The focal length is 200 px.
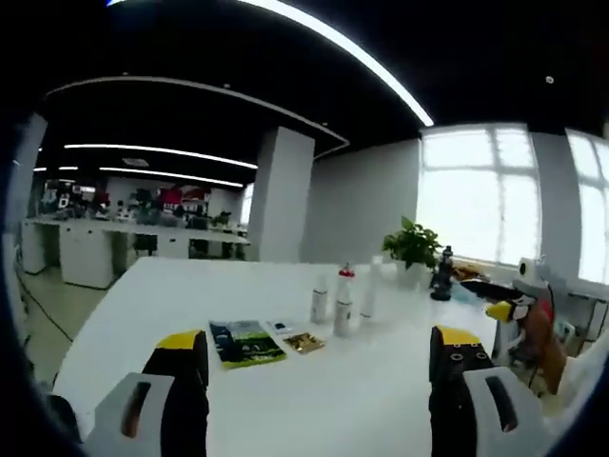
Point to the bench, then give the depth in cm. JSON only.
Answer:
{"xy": [315, 400], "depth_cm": 20.9}

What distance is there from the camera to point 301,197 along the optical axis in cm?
314.4

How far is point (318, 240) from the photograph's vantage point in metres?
3.878

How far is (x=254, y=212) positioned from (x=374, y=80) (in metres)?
2.581

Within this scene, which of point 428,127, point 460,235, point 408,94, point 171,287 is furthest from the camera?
point 428,127

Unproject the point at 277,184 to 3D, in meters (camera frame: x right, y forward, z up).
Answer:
(-0.552, 2.887, 0.823)

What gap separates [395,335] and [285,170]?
9.500ft

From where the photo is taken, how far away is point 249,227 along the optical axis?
316.1cm

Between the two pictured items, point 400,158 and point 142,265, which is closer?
point 142,265

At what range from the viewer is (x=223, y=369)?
23.7 centimetres

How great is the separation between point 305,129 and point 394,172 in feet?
5.308

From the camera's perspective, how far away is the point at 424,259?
0.993 m

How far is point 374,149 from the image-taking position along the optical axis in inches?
118.12

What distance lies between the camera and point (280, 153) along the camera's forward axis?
2.845 m

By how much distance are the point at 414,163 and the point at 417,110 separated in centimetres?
81.2

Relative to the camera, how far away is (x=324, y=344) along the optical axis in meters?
0.373

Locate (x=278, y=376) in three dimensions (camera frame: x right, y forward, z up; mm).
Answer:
(-55, 253, -209)

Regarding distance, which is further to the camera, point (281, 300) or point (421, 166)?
point (421, 166)
